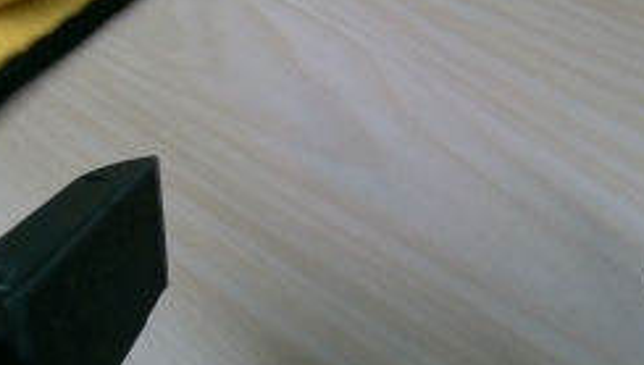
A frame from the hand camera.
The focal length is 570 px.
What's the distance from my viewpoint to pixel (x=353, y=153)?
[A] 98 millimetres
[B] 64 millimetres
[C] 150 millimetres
C
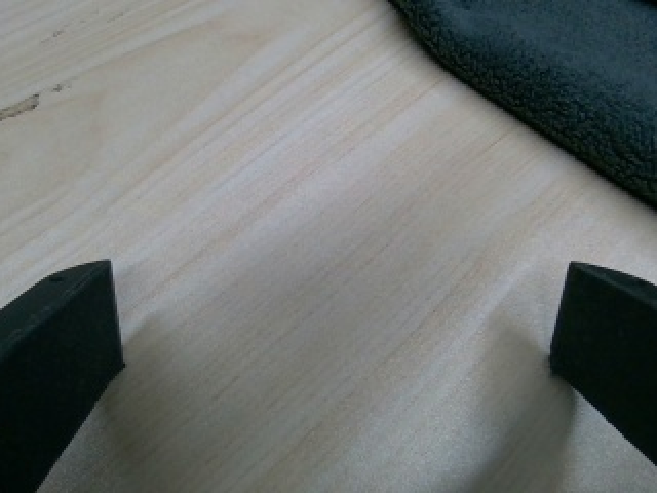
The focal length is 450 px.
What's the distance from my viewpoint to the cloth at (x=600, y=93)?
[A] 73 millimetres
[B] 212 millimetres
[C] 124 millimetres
C
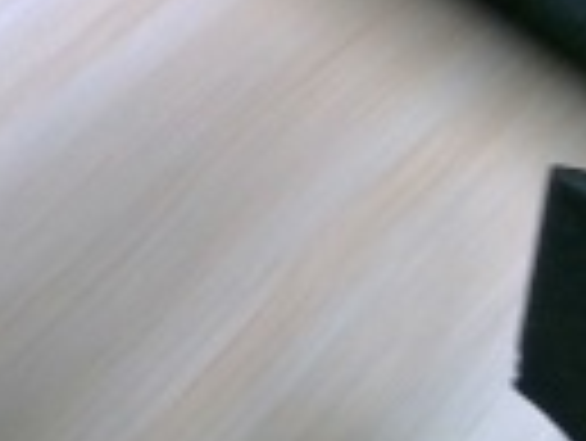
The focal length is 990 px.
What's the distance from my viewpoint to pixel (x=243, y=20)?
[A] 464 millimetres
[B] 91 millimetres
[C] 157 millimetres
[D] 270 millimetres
C
